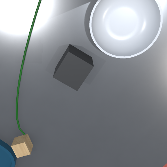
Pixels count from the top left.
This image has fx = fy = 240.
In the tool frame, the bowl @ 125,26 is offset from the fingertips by 82 mm right, 25 mm up and 296 mm forward.
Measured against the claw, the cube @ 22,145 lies left.
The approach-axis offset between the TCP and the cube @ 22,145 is 288 mm.
